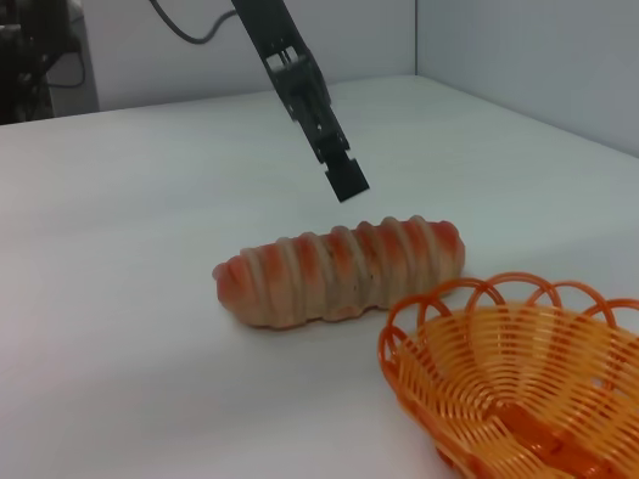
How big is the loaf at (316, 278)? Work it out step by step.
Physical span ≈ 14.5 cm
Edges: (217, 299), (464, 248)
Apparent span = √((464 − 217)² + (299 − 248)²) = 252 px
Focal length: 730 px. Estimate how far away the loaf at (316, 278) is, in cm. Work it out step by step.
Distance = focal length × physical span ÷ apparent span = 730 × 14.5 ÷ 252 = 42.0 cm
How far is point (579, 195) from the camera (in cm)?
59.1
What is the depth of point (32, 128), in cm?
80.7
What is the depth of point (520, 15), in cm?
79.7
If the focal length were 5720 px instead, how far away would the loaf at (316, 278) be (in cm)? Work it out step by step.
Distance = focal length × physical span ÷ apparent span = 5720 × 14.5 ÷ 252 = 329.1 cm
